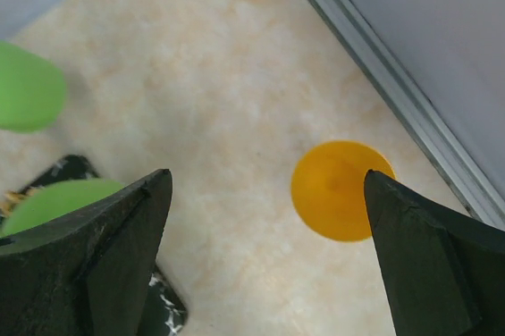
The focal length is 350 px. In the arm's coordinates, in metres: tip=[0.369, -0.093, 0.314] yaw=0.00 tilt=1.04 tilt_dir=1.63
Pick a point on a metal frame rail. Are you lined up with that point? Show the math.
Metal frame rail: at (393, 81)
Spot straight below the gripper: (293, 183)
Error right in the picture ≈ 0.132 m
Error up in the picture ≈ 0.133 m
Picture right, in the arm's axes = (cos(yaw), sin(yaw)) = (cos(0.00), sin(0.00)) = (1.000, 0.000)
Picture up, in the arm's axes = (-sin(yaw), cos(yaw)) = (0.000, 1.000)
Move = error right · picture right + error up · picture up = 0.132 · (1.000, 0.000) + 0.133 · (0.000, 1.000) = (0.132, 0.133) m
Target = tip + move = (0.369, -0.093) + (0.132, 0.133) = (0.501, 0.040) m
Distance to move = √(0.132² + 0.133²) = 0.187 m
Lined up (within 0.02 m)? 0.187 ≥ 0.02, so no
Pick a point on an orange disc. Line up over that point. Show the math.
Orange disc: at (335, 190)
Spot straight below the gripper: (293, 183)
Error right in the picture ≈ 0.040 m
Error up in the picture ≈ -0.008 m
Picture right, in the arm's axes = (cos(yaw), sin(yaw)) = (cos(0.00), sin(0.00)) = (1.000, 0.000)
Picture up, in the arm's axes = (-sin(yaw), cos(yaw)) = (0.000, 1.000)
Move = error right · picture right + error up · picture up = 0.040 · (1.000, 0.000) + (-0.008) · (0.000, 1.000) = (0.040, -0.008) m
Target = tip + move = (0.369, -0.093) + (0.040, -0.008) = (0.409, -0.101) m
Distance to move = √(0.040² + (-0.008)²) = 0.041 m
Already lined up (within 0.02 m)? 0.041 ≥ 0.02, so no
